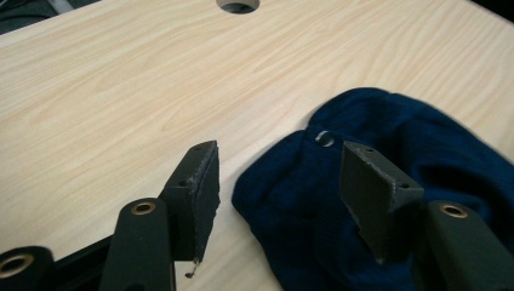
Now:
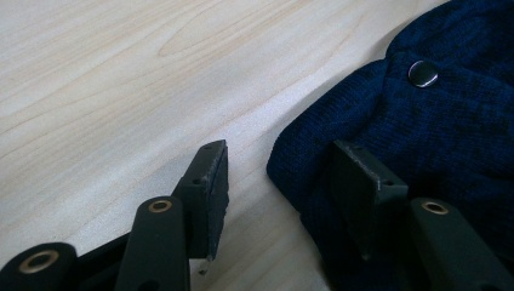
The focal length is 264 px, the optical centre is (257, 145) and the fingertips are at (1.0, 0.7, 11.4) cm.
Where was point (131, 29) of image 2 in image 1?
[145, 113]
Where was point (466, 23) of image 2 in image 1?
[353, 106]
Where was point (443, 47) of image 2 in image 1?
[338, 121]
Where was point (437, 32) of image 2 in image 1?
[335, 111]
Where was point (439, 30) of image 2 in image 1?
[337, 110]
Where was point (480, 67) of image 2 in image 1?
[357, 134]
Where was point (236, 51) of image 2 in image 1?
[213, 125]
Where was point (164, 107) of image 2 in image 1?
[166, 162]
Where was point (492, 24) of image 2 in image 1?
[368, 107]
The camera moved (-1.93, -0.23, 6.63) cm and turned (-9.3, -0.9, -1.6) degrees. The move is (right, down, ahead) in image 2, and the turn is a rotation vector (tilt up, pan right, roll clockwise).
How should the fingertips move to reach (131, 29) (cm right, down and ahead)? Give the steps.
In image 1: (145, 113)
Lens distortion: small
Corrected for the turn = (145, 113) rotated by (9.3, 0.9, 1.6) degrees = (148, 65)
Parallax in y = 65 - 29 = 36 px
Pixels from centre = 65 - 145 = -80 px
Depth = (focal length * move down - pixels from centre * move ahead) / parallax = (264 * (-0.23) - (-80) * 6.63) / 36 = (-60.72 - (-530.4)) / 36 = 469.68 / 36 = 13.0 cm
Right of the camera = (x - centre x) * depth / focal length = (131 - 257) * 13.0 / 264 = -6.2 cm
Down from the camera = (y - centre y) * depth / focal length = (29 - 145) * 13.0 / 264 = -5.7 cm
Offset = (right, down, depth) - fingertips = (-6.2, -5.7, 13.0) - (1.0, 0.7, 11.4) = (-7.2, -6.4, 1.6) cm
Would the fingertips close on that exact spot? no
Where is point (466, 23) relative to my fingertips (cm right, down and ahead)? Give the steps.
In image 1: (353, 106)
Lens distortion: small
Corrected for the turn = (353, 106) rotated by (9.3, 0.9, 1.6) degrees = (363, 63)
Parallax in x = 363 - 466 = -103 px
Pixels from centre = 363 - 257 = 106 px
Depth = (focal length * move right - pixels from centre * move ahead) / parallax = (264 * (-1.93) - 106 * 6.63) / (-103) = (-509.52 - 702.78) / (-103) = -1212.3 / (-103) = 11.8 cm
Right of the camera: about 9.5 cm
Down from the camera: about -5.5 cm
Offset = (right, down, depth) - fingertips = (9.5, -5.5, 11.8) - (1.0, 0.7, 11.4) = (8.5, -6.2, 0.4) cm
Would the fingertips close on that exact spot? no
